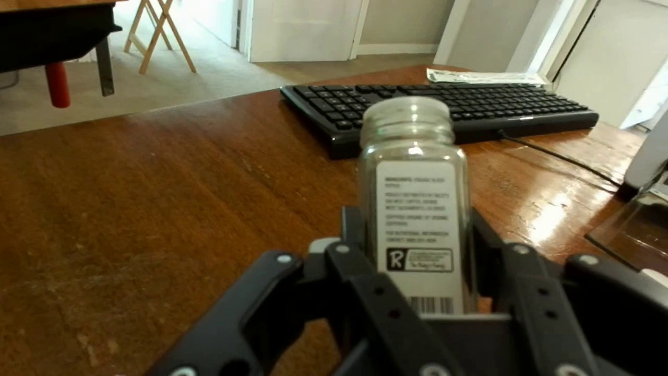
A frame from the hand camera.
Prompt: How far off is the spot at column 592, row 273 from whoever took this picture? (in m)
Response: Roughly 0.111 meters

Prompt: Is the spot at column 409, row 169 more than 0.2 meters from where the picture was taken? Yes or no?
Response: No

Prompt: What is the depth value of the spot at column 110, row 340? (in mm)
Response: Roughly 181 millimeters

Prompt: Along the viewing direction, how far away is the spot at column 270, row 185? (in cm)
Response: Roughly 30.2 centimeters

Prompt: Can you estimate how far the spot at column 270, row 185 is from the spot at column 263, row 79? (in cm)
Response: Roughly 237.1 centimeters

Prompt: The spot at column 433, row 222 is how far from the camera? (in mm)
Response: Roughly 144 millimeters

